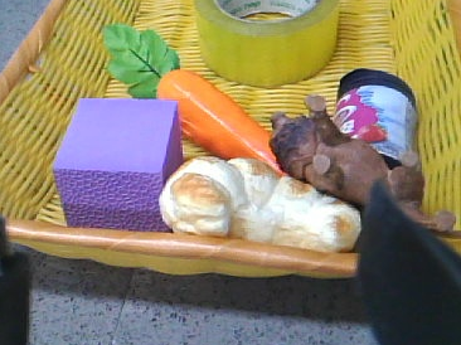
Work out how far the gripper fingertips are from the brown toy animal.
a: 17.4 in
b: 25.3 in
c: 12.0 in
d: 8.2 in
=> d
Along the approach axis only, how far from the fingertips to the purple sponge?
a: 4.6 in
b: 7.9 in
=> b
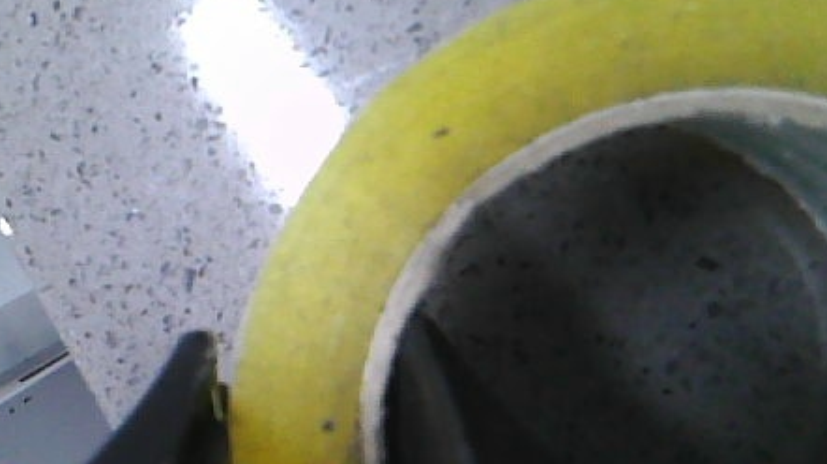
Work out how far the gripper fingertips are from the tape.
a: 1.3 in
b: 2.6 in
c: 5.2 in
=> b
